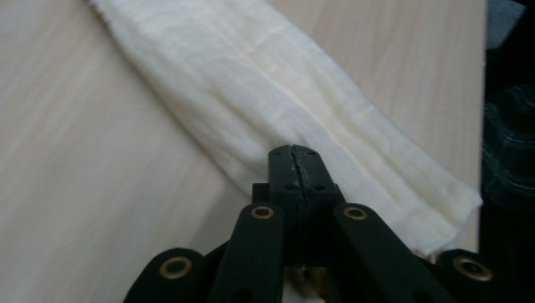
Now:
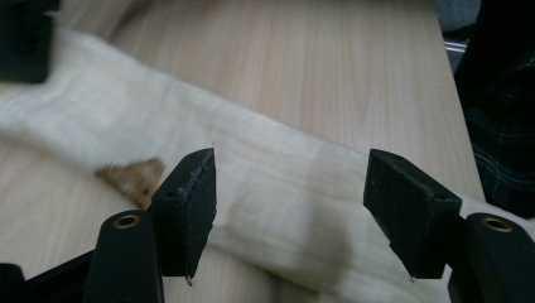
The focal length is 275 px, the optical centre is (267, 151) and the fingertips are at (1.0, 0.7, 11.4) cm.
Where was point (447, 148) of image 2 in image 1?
[456, 118]
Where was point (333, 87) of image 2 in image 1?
[353, 21]
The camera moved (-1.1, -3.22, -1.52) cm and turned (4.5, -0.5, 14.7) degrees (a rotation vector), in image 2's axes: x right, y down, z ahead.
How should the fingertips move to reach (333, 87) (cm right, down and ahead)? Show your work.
Same point in image 1: (353, 21)
Lens distortion: small
With the camera's turn undone = (353, 21) rotated by (-4.5, 0.5, -14.7) degrees = (321, 29)
Disparity in y = 29 - 87 = -58 px
Pixels from centre = 29 - 151 = -122 px
Depth = (focal length * move down - pixels from centre * move ahead) / disparity = (275 * (-3.22) - (-122) * (-1.52)) / (-58) = (-885.5 - 185.44) / (-58) = -1070.94 / (-58) = 18.5 cm
Right of the camera = (x - centre x) * depth / focal length = (333 - 267) * 18.5 / 275 = 4.4 cm
Down from the camera = (y - centre y) * depth / focal length = (87 - 151) * 18.5 / 275 = -4.3 cm
Offset = (right, down, depth) - fingertips = (4.4, -4.3, 18.5) - (1.0, 0.7, 11.4) = (3.4, -5.0, 7.1) cm
Between the fingers? no
